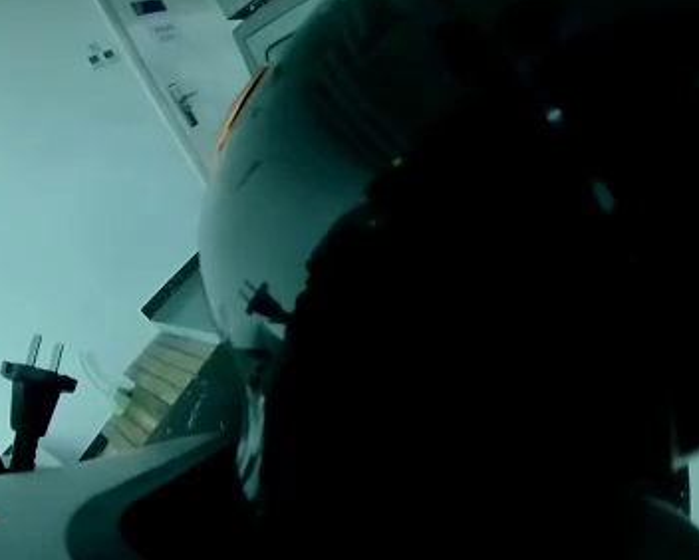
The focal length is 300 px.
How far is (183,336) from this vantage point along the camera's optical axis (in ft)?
4.876

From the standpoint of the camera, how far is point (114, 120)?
52.67 inches

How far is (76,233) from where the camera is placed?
1.213 meters

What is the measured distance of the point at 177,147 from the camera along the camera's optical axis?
1.741m

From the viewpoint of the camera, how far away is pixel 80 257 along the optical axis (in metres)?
1.238

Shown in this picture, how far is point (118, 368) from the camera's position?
141.0cm

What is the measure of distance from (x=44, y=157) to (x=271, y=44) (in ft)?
5.153

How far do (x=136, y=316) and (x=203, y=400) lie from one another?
180.9 cm

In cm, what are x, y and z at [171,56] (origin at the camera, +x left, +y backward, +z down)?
(119.5, -160.7, -161.3)

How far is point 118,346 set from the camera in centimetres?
142.2

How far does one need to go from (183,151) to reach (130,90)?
1.787 feet

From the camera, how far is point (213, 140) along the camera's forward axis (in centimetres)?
199.5

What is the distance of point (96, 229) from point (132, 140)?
0.612 meters

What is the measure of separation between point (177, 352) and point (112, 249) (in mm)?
730

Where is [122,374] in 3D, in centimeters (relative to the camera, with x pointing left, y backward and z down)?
(133.7, -143.1, 57.1)

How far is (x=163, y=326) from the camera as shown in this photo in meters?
1.556

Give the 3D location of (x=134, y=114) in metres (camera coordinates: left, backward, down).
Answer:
(1.306, -1.442, -1.062)

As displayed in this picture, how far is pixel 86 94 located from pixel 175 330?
1.514 meters
